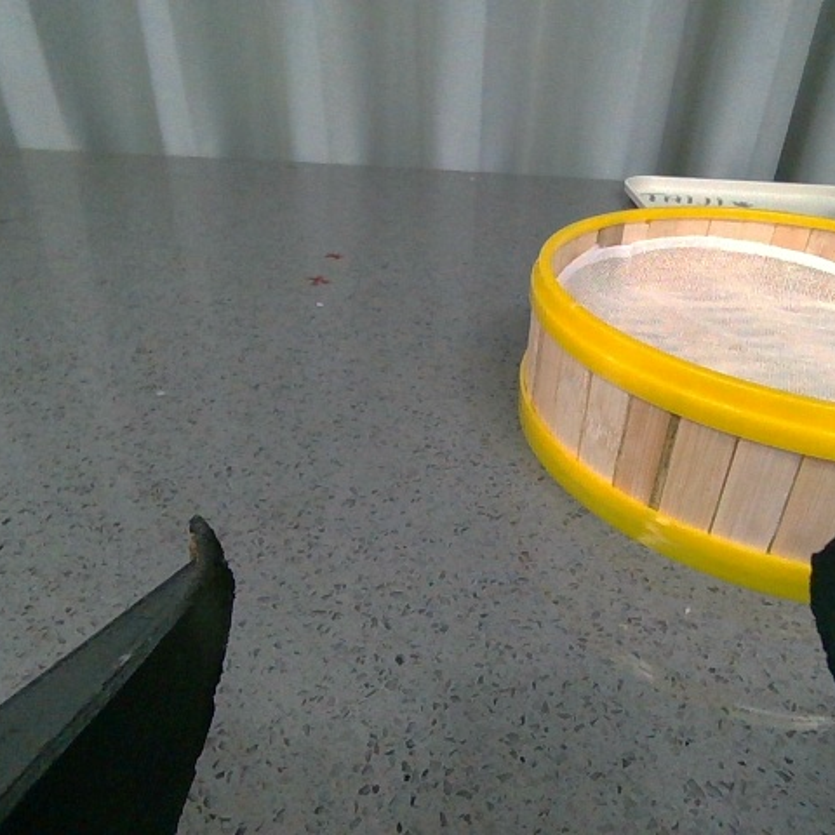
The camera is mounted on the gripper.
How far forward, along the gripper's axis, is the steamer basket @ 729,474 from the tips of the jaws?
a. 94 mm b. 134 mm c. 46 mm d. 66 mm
a
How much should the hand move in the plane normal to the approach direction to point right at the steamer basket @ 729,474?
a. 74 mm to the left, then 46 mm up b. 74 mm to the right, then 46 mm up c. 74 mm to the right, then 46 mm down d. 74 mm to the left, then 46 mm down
c
